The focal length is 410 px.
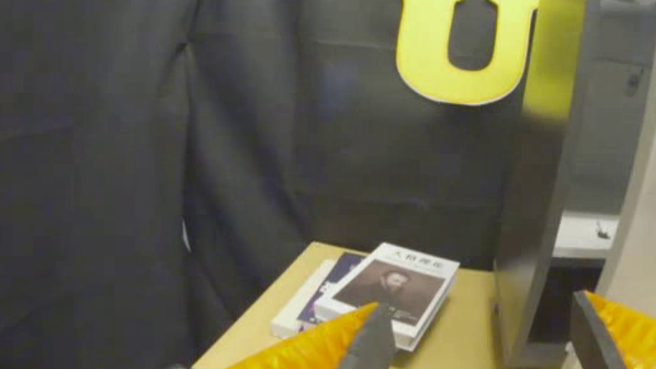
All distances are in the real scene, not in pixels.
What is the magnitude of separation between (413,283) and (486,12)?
67.2 cm

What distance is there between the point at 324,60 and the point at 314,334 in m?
0.855

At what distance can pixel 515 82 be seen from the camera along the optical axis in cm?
77.7

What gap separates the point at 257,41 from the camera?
913mm

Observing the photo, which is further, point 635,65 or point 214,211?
point 214,211

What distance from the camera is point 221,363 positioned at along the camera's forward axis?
0.640 metres

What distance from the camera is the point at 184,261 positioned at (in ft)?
3.408

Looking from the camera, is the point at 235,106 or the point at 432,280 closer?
the point at 432,280

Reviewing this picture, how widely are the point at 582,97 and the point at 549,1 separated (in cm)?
26.4

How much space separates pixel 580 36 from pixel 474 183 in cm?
60.9

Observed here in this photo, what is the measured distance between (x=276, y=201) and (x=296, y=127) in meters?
0.231

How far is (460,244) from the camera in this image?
3.151 ft

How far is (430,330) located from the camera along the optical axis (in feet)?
2.405

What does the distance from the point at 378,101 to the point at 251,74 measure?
32.3 cm

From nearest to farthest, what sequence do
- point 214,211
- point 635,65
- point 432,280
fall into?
1. point 635,65
2. point 432,280
3. point 214,211

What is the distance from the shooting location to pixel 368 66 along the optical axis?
2.884 feet

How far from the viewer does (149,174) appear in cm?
91.1

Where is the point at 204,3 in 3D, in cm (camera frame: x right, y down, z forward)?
(-34.8, -47.4, 90.1)

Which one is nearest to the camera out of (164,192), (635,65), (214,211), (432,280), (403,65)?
(635,65)

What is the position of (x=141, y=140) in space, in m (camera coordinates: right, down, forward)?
(-0.445, -0.087, 0.879)

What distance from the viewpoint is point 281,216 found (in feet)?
3.538

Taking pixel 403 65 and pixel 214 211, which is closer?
pixel 403 65

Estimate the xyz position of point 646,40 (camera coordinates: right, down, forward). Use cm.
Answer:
(54.1, -27.5, 49.8)
